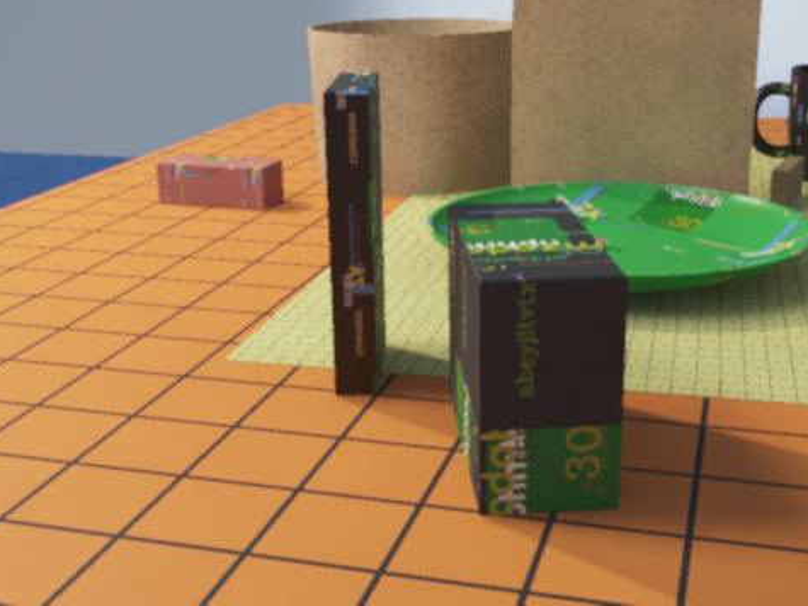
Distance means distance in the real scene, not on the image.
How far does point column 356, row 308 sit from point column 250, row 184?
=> 0.351 m
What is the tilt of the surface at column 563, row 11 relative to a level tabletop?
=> 90°
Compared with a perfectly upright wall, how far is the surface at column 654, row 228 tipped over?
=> 89°
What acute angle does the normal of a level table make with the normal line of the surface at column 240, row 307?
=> 0°
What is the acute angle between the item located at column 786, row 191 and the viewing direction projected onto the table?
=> 29°
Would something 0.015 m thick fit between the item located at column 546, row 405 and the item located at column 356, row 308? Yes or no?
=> yes
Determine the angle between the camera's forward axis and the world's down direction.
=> 72°
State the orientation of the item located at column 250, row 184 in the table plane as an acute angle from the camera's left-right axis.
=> 19°
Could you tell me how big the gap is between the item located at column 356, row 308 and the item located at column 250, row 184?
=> 0.282 m
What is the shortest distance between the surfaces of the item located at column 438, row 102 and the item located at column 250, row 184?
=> 0.049 m
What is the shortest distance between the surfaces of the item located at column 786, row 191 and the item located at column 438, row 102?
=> 0.193 m
